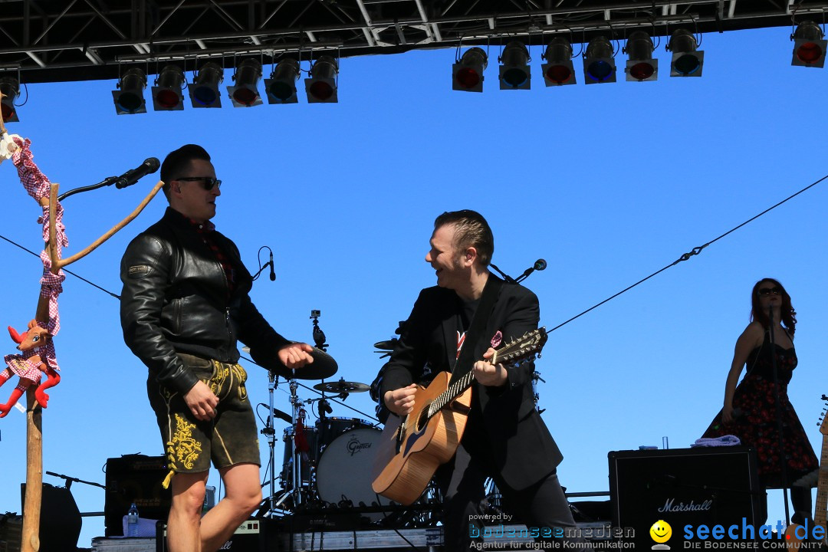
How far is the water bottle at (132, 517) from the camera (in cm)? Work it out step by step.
Opposite edges: (132, 503), (130, 536)
Real size parallel to the image plane ≈ 24.1 cm
Size in the image = √((132 - 130)² + (536 - 503)²) = 33 px
Focal length ≈ 1040 px
Distance from the camera = focal length × real size / size in the image = 1040 × 24.1 / 33 = 759.5 cm
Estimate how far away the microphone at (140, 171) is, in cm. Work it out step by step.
Opposite edges: (116, 187), (159, 160)
Real size parallel to the image plane ≈ 19.3 cm
Size in the image = √((159 - 116)² + (187 - 160)²) = 51 px
Distance from the camera = focal length × real size / size in the image = 1040 × 19.3 / 51 = 393.6 cm
